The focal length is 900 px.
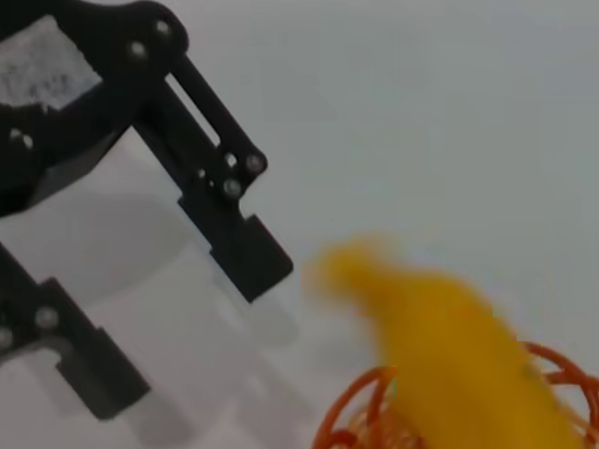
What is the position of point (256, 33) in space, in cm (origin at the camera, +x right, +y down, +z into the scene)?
(-1.8, -7.9, 37.7)

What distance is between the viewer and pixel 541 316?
1.044 ft

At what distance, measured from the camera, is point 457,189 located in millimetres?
347

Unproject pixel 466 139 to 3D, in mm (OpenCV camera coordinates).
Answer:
(68, -34, 364)

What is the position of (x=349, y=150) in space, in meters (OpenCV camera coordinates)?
(0.019, -0.029, 0.348)

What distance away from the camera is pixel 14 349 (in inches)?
6.93

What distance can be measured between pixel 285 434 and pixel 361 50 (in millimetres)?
178

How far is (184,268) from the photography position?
0.992 feet

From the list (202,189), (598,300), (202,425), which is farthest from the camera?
(598,300)

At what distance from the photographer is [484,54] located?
1.307 ft

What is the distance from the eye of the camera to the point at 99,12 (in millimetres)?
188

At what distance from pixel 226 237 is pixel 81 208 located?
0.114 metres

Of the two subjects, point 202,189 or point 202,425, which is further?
point 202,425

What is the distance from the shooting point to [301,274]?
0.310 meters

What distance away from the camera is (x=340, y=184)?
33.7 centimetres

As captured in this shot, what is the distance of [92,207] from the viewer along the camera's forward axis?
1.018ft

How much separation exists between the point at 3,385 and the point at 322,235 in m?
0.114

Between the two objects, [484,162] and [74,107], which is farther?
[484,162]

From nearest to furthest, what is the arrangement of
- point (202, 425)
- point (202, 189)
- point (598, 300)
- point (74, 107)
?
point (74, 107), point (202, 189), point (202, 425), point (598, 300)

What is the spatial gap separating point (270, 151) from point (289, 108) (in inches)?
0.97

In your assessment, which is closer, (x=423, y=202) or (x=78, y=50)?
(x=78, y=50)
